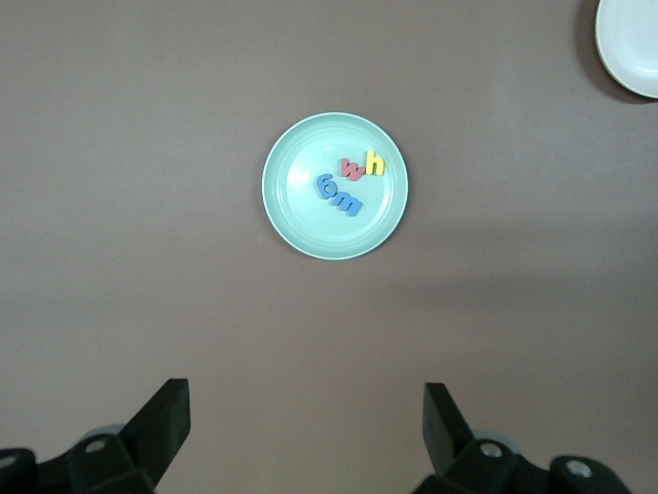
How far from the camera would you say the green plate seen at <298, 221> is, in meters? No need to be exact. Return JSON.
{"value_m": 0.57}
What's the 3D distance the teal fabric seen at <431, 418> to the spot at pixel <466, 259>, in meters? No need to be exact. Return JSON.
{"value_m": null}
